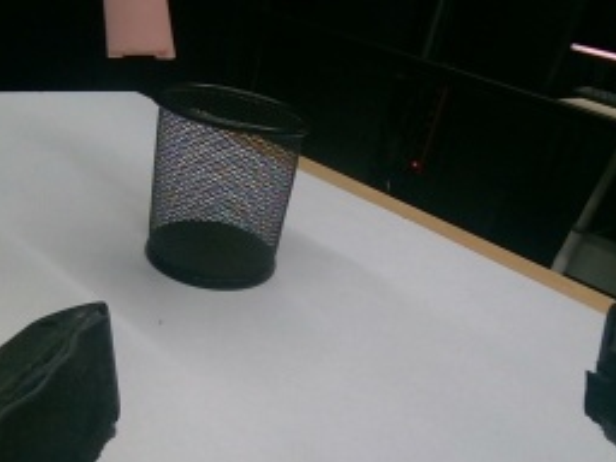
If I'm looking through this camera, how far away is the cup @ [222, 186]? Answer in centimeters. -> approx. 27.8 centimeters
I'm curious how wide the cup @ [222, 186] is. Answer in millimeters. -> approx. 77 millimeters
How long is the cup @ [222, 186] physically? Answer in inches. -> approx. 4.8 inches
